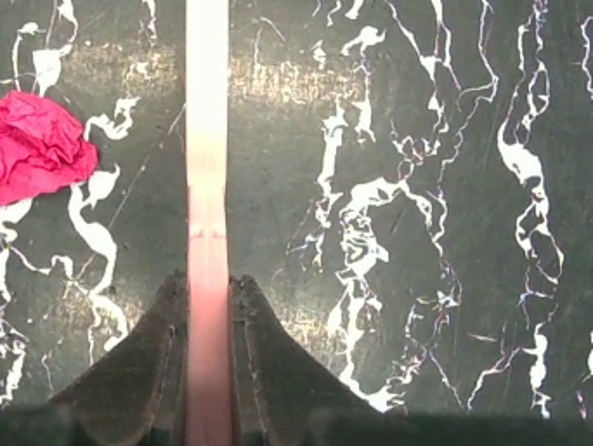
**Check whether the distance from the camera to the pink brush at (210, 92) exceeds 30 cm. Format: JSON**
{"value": false}

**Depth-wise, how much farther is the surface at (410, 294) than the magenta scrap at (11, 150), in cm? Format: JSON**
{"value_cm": 7.5}

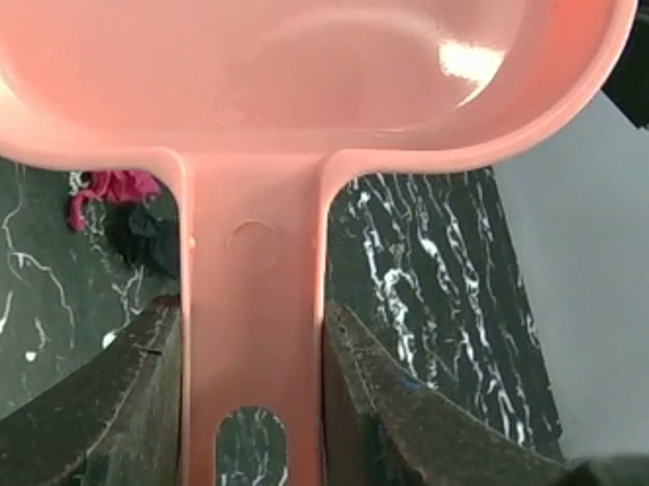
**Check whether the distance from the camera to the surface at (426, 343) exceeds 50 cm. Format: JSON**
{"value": true}

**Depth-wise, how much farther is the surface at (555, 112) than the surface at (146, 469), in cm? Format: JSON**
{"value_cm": 5.1}

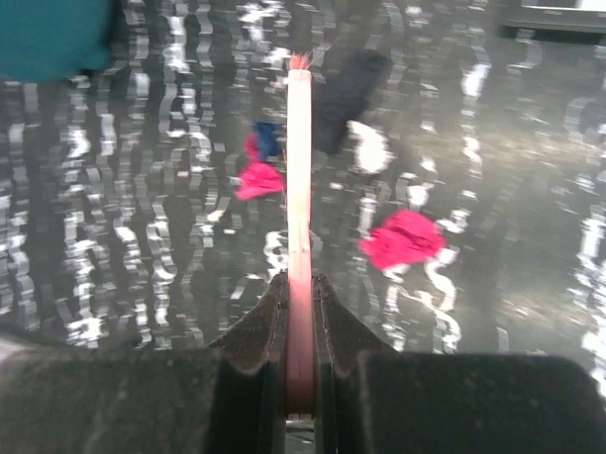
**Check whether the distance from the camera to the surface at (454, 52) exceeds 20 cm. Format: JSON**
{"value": true}

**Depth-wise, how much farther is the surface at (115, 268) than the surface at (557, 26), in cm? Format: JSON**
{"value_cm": 22.5}

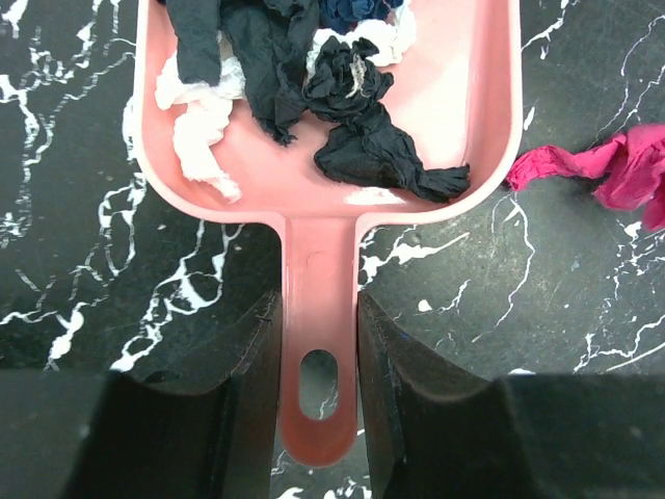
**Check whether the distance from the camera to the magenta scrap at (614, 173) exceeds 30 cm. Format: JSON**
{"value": false}

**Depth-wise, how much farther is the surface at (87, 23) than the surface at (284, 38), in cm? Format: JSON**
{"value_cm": 4.0}

